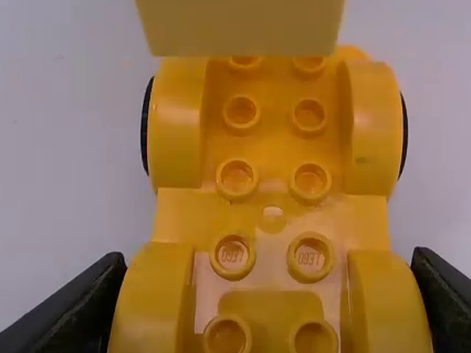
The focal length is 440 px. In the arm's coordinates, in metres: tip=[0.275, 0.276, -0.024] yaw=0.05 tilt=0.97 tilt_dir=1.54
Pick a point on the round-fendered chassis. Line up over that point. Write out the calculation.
Round-fendered chassis: pixel (175, 220)
Where the gripper would land: (269, 275)
Offset right in the picture ≈ -0.021 m
Offset up in the picture ≈ 0.009 m
Picture right, in the arm's axes = (cos(yaw), sin(yaw)) = (cos(0.05), sin(0.05)) = (0.999, 0.050)
Picture up, in the arm's axes = (-sin(yaw), cos(yaw)) = (-0.050, 0.999)
Move = offset right × picture right + offset up × picture up = -0.021 × (0.999, 0.050) + 0.009 × (-0.050, 0.999) = (-0.021, 0.008) m
Target = tip + move = (0.275, 0.276) + (-0.021, 0.008) = (0.254, 0.284) m
Length of the move = √((-0.021)² + 0.008²) = 0.022 m
Lined up already (within 0.02 m)? 0.022 ≥ 0.02, so no
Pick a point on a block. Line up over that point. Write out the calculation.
Block: pixel (237, 7)
Where the gripper would land: (269, 275)
Offset right in the picture ≈ -0.010 m
Offset up in the picture ≈ 0.032 m
Picture right, in the arm's axes = (cos(yaw), sin(yaw)) = (cos(0.05), sin(0.05)) = (0.999, 0.050)
Picture up, in the arm's axes = (-sin(yaw), cos(yaw)) = (-0.050, 0.999)
Move = offset right × picture right + offset up × picture up = -0.010 × (0.999, 0.050) + 0.032 × (-0.050, 0.999) = (-0.012, 0.031) m
Target = tip + move = (0.275, 0.276) + (-0.012, 0.031) = (0.263, 0.307) m
Length of the move = √((-0.012)² + 0.031²) = 0.033 m
Lined up already (within 0.02 m)? 0.033 ≥ 0.02, so no
